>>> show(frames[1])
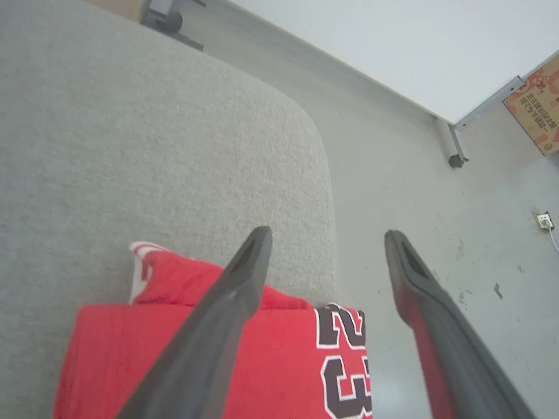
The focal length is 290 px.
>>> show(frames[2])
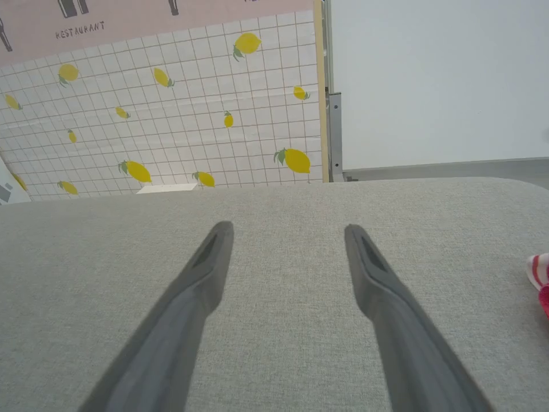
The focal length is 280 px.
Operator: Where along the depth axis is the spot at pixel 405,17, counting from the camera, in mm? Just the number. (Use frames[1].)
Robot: 814
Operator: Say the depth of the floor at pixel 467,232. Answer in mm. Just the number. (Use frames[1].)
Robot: 1010
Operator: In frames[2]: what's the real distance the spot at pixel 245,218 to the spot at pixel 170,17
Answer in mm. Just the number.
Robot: 715
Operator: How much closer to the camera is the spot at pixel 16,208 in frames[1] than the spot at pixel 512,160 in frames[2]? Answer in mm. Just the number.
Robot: 826
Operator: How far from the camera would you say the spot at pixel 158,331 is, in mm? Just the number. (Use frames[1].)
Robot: 157
